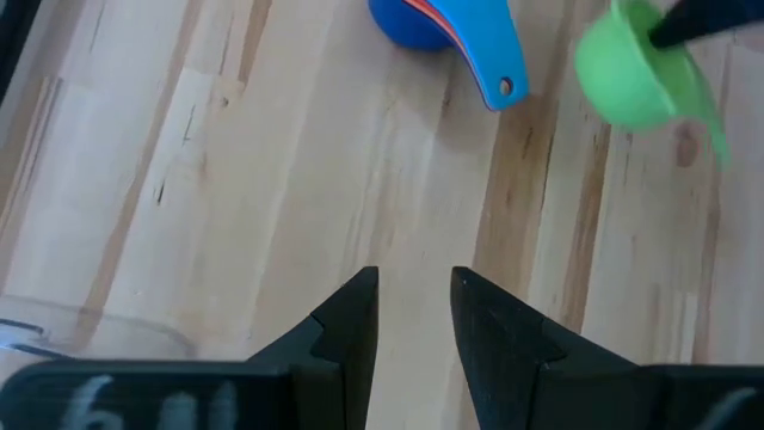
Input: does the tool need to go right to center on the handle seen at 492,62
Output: Yes
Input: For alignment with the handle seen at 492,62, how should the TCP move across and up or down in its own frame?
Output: 5.2 cm right, 6.4 cm up
